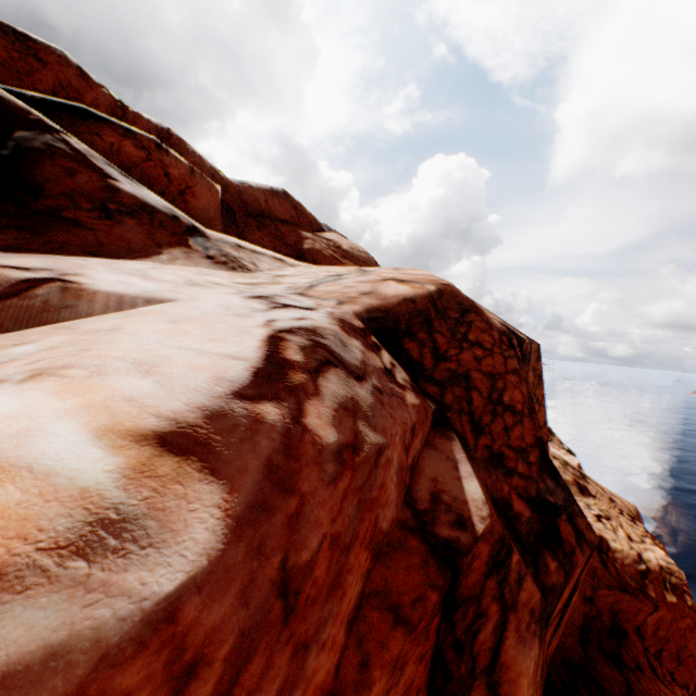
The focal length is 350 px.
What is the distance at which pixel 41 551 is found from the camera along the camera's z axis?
1262 millimetres

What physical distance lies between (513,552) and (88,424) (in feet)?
14.7

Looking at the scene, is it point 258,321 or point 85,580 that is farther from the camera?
point 258,321

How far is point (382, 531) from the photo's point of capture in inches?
129

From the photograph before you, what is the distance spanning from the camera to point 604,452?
7444 cm

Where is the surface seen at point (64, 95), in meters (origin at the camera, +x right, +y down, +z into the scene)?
(-10.07, -8.99, 12.37)

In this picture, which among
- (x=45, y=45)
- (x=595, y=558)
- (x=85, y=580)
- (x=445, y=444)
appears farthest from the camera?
(x=45, y=45)

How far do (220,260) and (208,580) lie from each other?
8096 mm

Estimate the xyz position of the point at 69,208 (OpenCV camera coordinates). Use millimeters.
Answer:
(-5921, -2966, 7387)

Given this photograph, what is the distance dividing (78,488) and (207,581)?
2.32 ft

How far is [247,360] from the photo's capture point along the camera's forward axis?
3127mm

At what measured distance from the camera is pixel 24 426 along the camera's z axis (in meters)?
1.78

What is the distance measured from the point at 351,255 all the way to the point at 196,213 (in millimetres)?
10183

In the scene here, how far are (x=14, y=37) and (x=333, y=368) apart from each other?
59.1 ft

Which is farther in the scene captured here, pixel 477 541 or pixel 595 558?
pixel 595 558

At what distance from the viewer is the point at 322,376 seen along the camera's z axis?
3.33 metres

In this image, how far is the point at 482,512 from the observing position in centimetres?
388

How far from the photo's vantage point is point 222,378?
2.72 meters

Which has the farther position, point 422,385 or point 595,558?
point 595,558

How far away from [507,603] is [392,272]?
6842 millimetres

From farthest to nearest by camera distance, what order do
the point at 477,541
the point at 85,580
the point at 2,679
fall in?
the point at 477,541 > the point at 85,580 > the point at 2,679

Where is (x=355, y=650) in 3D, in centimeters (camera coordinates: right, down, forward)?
(5, 234, 269)

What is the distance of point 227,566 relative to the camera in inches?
59.4
